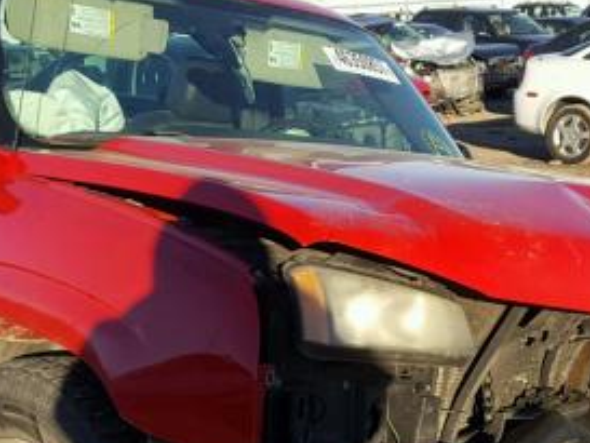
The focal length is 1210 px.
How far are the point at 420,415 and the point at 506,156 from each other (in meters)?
13.5

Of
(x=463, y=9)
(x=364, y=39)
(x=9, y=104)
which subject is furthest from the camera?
(x=463, y=9)

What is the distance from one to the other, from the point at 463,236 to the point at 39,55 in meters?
1.68

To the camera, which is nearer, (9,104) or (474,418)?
(474,418)

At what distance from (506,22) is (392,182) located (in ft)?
80.0

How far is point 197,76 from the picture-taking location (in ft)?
12.5

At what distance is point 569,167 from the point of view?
47.7 ft

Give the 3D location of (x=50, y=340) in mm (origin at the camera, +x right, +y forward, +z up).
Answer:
(-572, 2799, -278)

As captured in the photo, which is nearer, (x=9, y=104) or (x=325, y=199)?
(x=325, y=199)

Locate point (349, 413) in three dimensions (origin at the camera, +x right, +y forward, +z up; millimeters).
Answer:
(115, 2587, -412)

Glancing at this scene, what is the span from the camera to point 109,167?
9.40 ft

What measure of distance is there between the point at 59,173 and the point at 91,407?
608 millimetres

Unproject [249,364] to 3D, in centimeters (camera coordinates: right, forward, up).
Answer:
(-9, 245, -29)

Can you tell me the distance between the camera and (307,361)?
2.59 metres

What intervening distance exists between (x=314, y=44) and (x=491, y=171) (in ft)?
4.33

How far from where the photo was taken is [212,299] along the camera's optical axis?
8.20 ft

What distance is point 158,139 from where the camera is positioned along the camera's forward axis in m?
3.34

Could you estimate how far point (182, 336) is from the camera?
8.28 ft

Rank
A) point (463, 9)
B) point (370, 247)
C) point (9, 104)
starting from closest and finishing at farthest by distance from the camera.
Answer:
point (370, 247) → point (9, 104) → point (463, 9)

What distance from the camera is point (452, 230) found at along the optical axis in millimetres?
2369

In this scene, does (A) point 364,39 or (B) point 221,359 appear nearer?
(B) point 221,359

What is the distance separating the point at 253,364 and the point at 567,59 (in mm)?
13103

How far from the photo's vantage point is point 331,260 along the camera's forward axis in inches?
99.2
